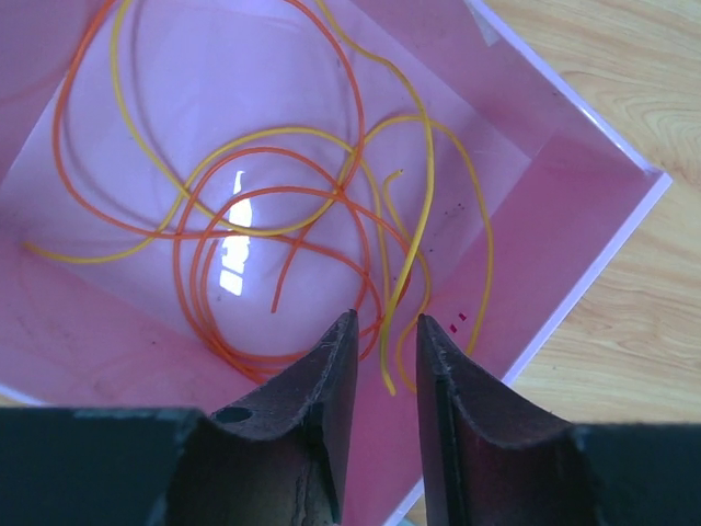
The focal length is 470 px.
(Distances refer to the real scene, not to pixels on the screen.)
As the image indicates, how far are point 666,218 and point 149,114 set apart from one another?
0.23 meters

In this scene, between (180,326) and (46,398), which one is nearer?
(46,398)

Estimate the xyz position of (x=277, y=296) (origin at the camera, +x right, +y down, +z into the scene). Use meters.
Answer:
(-0.029, 0.014, 0.198)

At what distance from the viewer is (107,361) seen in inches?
6.18

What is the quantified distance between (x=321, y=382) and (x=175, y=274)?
12.1cm

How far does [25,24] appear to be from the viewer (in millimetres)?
133

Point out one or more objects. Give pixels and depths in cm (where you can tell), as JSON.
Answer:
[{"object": "orange-red cable", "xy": [58, 112]}, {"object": "cables", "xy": [356, 219]}, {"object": "pink tray", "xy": [581, 219], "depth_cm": 14.6}, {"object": "pale yellow cable", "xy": [429, 186]}]

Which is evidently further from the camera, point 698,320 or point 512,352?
point 698,320

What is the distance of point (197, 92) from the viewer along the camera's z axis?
17.4cm

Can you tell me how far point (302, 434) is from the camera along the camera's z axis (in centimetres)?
6.3

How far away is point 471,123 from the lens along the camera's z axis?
0.19 metres

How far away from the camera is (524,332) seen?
0.14m

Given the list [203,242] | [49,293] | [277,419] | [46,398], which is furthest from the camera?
[203,242]

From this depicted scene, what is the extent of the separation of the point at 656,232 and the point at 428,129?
12.3cm

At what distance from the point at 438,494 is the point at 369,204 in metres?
0.12

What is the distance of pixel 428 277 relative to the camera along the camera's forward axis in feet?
0.67

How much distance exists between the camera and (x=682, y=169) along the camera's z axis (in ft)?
0.67

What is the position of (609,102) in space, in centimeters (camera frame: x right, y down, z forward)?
(11.1, -6.9, 19.4)
